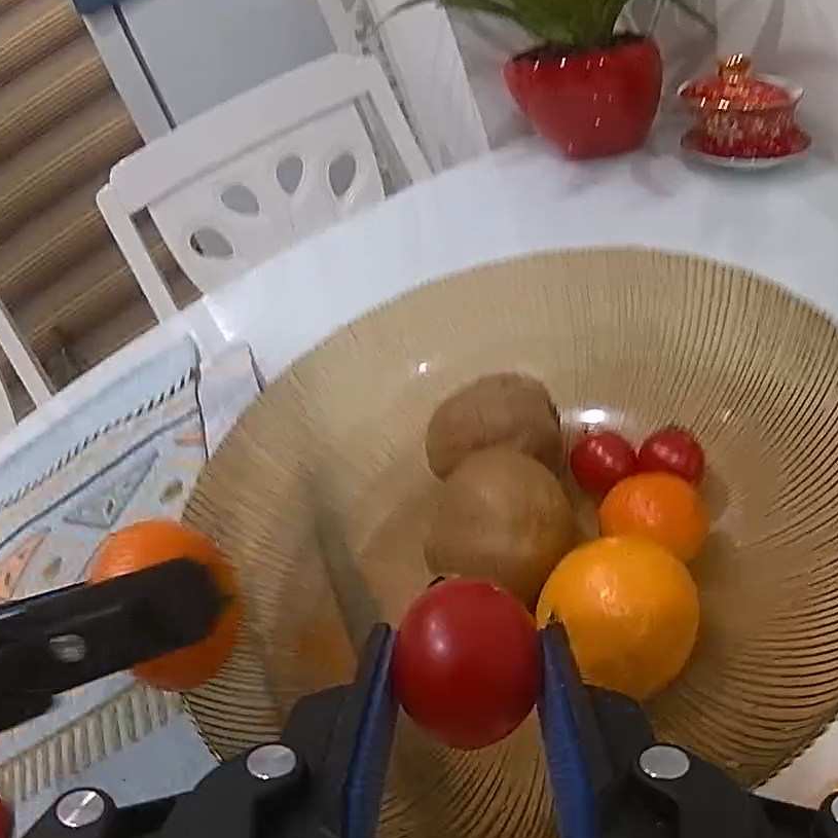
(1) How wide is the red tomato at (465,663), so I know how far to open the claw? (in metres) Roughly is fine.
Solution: Maybe 0.03 m.
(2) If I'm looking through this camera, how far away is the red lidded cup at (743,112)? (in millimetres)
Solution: The red lidded cup at (743,112) sits about 410 mm away.
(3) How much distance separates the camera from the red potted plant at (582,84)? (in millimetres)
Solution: Close to 483 mm.
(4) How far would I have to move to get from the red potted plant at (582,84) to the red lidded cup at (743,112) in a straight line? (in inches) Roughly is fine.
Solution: The distance is about 6 in.
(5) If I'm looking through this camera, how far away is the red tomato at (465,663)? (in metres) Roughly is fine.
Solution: I'd say 0.11 m.
